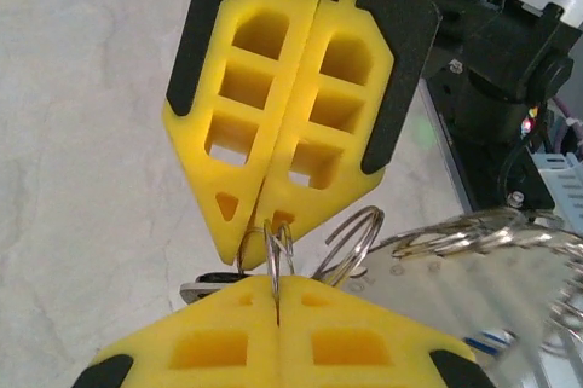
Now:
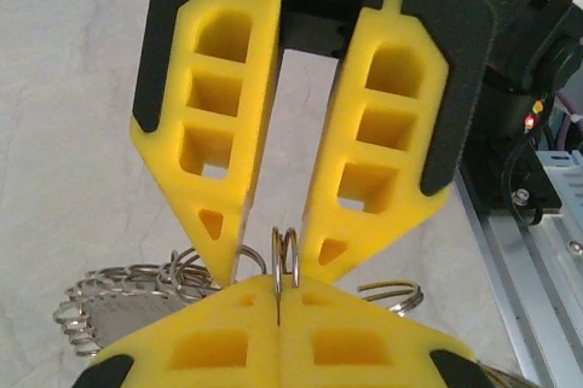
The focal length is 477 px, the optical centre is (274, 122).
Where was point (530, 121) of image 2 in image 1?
[526, 126]
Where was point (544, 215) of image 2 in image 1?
[538, 216]
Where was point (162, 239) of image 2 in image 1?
[183, 244]
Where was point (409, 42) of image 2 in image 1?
moved
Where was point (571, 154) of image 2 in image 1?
[566, 156]
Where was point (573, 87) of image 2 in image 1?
[570, 90]
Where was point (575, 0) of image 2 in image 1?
[562, 18]
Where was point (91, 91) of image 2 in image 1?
[112, 105]
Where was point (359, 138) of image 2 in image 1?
moved
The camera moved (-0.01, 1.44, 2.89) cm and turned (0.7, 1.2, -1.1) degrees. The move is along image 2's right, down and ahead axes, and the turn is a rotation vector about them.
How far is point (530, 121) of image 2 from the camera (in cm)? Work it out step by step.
In image 1: (526, 126)
Lens distortion: small
Corrected for the turn = (526, 126) rotated by (-0.7, -1.2, 1.1) degrees = (513, 136)
Shift in x = 513 - 530 = -17 px
Pixels from centre = 513 - 274 = 239 px
Depth = (focal length * move right - pixels from centre * move ahead) / shift = (477 * (-0.01) - 239 * 2.89) / (-17) = (-4.77 - 690.71) / (-17) = -695.48 / (-17) = 40.9 cm
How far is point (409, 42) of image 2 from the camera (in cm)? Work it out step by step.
In image 1: it moved, so can't triangulate
Depth ~ 9.3 cm
